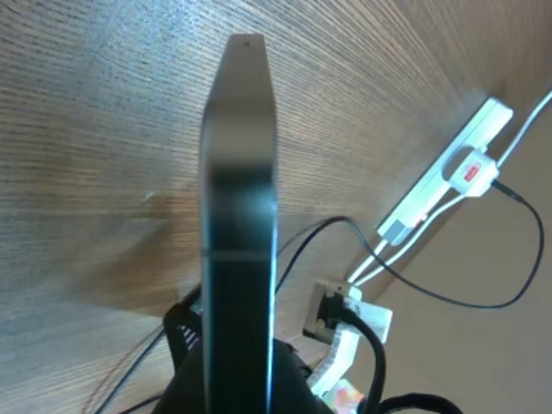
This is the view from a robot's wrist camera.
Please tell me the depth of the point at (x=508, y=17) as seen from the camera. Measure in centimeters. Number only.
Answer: 43.4
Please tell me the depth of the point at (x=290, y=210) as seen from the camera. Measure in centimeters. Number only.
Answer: 37.6
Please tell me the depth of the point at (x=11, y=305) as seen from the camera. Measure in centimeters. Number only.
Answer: 21.9
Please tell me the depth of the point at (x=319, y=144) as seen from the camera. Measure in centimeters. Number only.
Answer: 33.6
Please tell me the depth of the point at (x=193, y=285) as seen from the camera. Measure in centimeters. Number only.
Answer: 34.5
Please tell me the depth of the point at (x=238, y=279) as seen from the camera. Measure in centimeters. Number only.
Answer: 6.1
